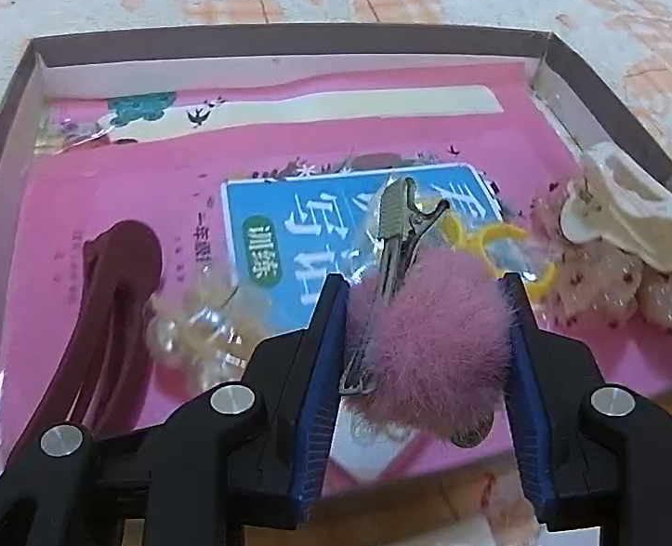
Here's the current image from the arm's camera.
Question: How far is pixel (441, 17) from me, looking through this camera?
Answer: 361 mm

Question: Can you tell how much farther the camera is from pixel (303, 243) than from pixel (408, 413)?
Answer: 130 mm

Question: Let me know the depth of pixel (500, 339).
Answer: 102 mm

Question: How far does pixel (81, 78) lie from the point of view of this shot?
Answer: 263 mm

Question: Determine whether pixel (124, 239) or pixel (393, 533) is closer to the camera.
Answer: Pixel (393, 533)

